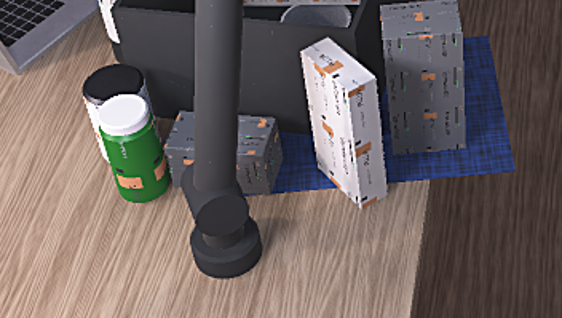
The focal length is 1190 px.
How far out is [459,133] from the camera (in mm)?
1394

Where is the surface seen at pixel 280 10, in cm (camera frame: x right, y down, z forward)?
(-0.1, -20.6, 164.8)

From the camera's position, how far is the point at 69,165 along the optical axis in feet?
4.863

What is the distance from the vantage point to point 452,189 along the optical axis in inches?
95.07

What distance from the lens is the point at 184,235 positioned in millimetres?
1372

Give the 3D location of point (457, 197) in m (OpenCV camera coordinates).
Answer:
(0.358, 0.078, 2.397)

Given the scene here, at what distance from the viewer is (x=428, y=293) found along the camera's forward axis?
7.322 feet

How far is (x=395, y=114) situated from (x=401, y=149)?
0.058 m

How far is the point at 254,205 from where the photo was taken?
1392mm

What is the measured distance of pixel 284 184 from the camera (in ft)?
4.620

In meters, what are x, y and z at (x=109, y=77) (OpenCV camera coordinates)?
(-0.204, -0.097, 1.420)

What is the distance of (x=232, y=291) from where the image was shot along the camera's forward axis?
51.28 inches

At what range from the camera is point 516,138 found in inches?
98.28
